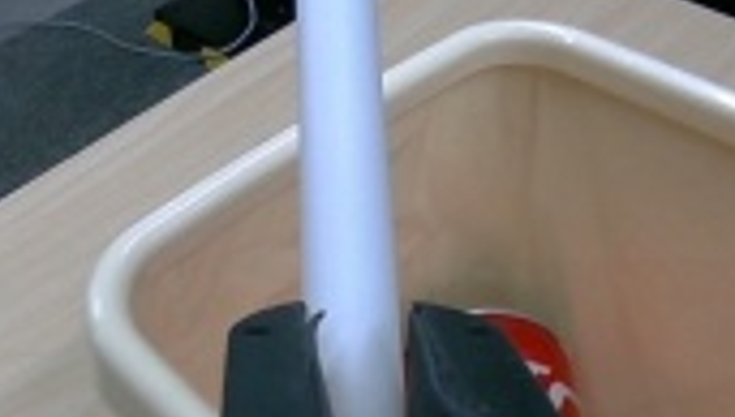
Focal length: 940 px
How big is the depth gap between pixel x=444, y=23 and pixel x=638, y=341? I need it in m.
0.243
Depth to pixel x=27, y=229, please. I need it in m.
0.402
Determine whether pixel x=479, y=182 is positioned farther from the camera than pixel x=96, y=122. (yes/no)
No.
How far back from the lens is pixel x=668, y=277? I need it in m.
0.268
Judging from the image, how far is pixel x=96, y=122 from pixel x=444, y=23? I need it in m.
1.076
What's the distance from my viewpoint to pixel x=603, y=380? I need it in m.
0.302
